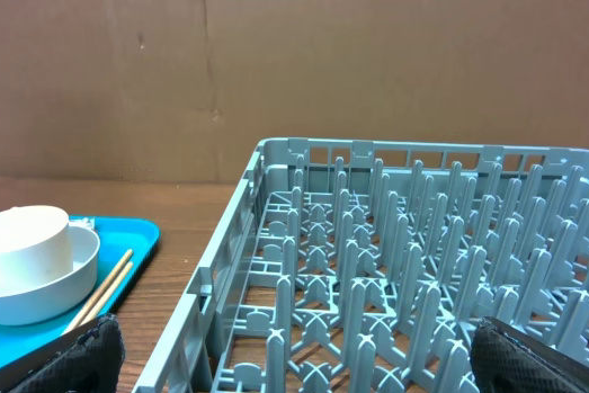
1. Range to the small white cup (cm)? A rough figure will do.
From the lens, the small white cup is about 31 centimetres away.
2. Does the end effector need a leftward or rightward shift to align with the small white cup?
The small white cup lies to the gripper's left.
